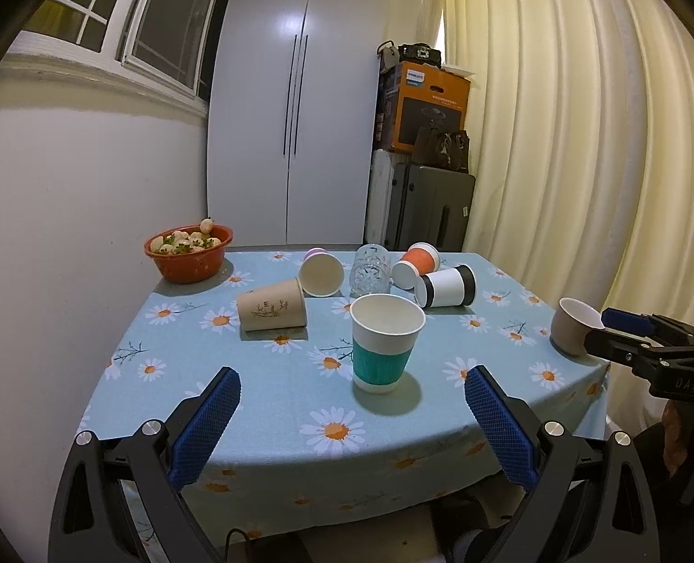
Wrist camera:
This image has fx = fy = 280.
Of the table seen at column 280, row 396 and the white wardrobe seen at column 294, row 122, the more distant from the viewpoint is the white wardrobe.
The orange cup seen at column 414, row 266 and the black-and-white cup seen at column 446, row 286 sit about 81 mm from each other.
The camera sees the teal-banded paper cup seen at column 383, row 342 at a depth of 249 mm.
The distance from the camera to the suitcase seen at column 433, row 210 is 1323 mm.
The pink-bottomed cup seen at column 320, row 273 is at a depth of 460 mm.
Measured from the camera, the farther of the orange cup seen at column 414, row 266 and the beige mug seen at column 574, row 326 is the orange cup.
Along the camera's viewing axis, the brown printed cup seen at column 271, row 310 is 347 mm out.
